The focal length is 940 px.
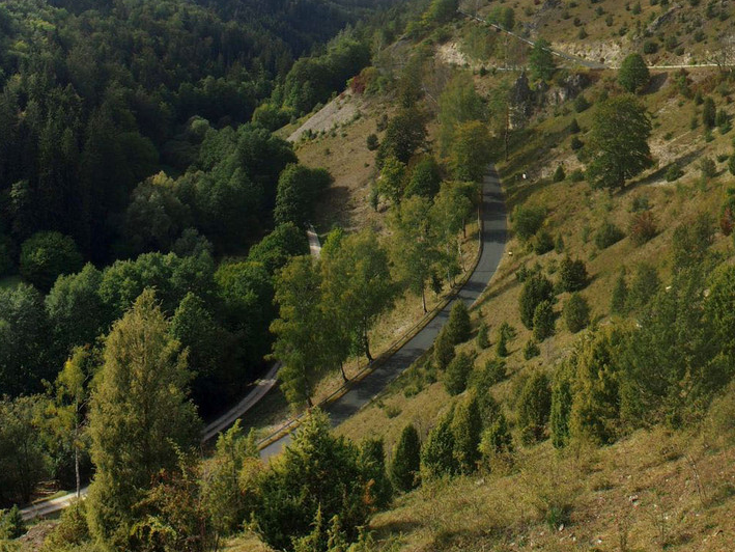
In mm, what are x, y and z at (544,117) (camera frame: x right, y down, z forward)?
(14731, -13191, 79118)

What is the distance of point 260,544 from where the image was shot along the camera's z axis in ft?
82.7

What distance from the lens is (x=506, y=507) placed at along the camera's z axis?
21719mm

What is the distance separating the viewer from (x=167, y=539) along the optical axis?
23101 mm

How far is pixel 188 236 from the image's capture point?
74655 millimetres

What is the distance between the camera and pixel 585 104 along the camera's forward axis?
7671 cm

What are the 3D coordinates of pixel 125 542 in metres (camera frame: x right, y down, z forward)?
(-6.08, 6.67, 23.28)

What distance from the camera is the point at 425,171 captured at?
70.1 metres

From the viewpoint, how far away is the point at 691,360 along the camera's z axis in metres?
22.4

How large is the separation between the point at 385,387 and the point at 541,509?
27.4 m

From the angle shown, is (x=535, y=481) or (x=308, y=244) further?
(x=308, y=244)

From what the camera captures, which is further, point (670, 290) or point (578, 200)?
point (578, 200)

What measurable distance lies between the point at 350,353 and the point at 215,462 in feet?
83.1

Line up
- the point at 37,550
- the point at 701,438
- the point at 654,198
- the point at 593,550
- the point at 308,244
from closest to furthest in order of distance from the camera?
1. the point at 593,550
2. the point at 701,438
3. the point at 37,550
4. the point at 654,198
5. the point at 308,244

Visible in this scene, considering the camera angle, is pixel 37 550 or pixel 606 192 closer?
pixel 37 550

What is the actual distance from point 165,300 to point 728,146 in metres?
34.8

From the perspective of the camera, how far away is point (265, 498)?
2211cm

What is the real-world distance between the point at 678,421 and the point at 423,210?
116ft

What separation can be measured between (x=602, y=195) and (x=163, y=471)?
41556 mm

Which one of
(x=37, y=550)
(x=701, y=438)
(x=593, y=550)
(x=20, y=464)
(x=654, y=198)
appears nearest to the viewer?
(x=593, y=550)

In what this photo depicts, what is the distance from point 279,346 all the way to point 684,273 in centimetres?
2524

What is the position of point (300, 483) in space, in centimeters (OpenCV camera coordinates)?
(-162, 491, 2214)

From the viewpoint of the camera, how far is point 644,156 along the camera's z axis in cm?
5845
